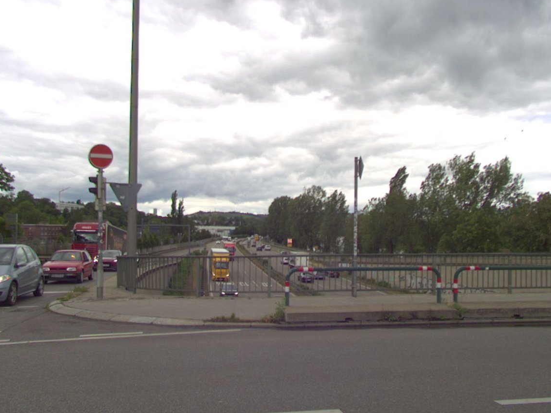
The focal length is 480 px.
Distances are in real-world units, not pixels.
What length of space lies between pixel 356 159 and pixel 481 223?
61128 millimetres

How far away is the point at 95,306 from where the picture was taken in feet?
34.5

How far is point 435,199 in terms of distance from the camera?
79.6 m

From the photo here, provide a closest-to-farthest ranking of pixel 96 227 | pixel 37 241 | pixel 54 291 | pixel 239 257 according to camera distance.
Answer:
pixel 239 257
pixel 54 291
pixel 37 241
pixel 96 227

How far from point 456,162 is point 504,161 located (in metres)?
6.93

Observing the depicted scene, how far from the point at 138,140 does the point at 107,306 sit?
6873 mm

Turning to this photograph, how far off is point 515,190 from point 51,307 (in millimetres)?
80783

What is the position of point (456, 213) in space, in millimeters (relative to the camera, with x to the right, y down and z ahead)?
(27234, 1101, 74928)

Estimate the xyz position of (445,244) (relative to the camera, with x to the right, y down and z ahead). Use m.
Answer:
(26.48, 5.87, 77.04)

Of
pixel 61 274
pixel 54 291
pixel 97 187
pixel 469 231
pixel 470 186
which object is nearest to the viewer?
pixel 97 187

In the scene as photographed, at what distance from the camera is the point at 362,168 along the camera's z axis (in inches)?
456

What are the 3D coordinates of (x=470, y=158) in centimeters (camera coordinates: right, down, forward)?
(3081, -733, 7908)

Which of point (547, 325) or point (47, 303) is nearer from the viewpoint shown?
point (547, 325)

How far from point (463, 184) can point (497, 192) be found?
8.95 m

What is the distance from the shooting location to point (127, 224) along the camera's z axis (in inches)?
616

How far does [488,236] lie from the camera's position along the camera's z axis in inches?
2598

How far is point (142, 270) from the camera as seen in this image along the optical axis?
1276 centimetres

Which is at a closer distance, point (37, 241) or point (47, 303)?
point (47, 303)

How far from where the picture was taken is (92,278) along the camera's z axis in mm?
22960

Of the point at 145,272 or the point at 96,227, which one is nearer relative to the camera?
the point at 145,272

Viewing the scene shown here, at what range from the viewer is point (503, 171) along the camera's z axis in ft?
249

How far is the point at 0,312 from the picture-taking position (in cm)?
1073

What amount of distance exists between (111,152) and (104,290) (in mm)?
5268
